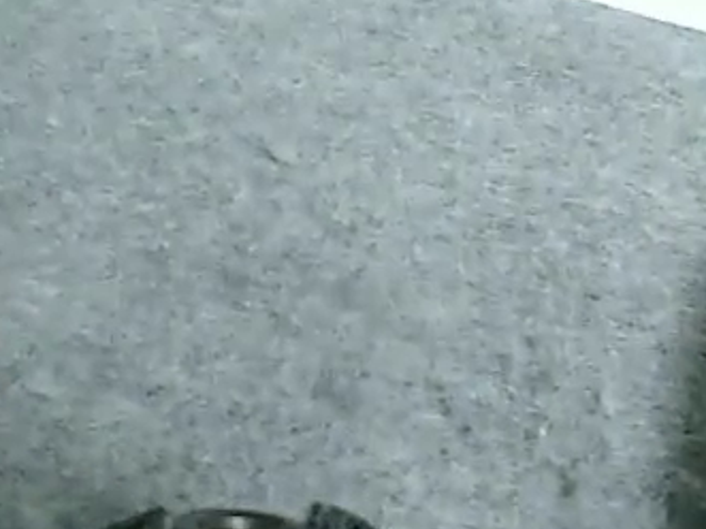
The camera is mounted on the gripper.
Query: So how far away from us is the spot at pixel x=640, y=69 in this picture? [cm] Digits only.
Result: 40.4
Query: Between the spot at pixel x=564, y=350 and the spot at pixel x=483, y=90, how far is it? [cm] Digits only.
Result: 13.8
Query: what depth is the spot at pixel x=576, y=308 at
[cm] Digits only.
Result: 28.7
Query: What's the range from the camera to the spot at pixel x=564, y=350? [cm] Digits only.
Result: 27.2
Query: How far does the camera sit from the spot at pixel x=606, y=18? [cm] Digits only.
Result: 43.5
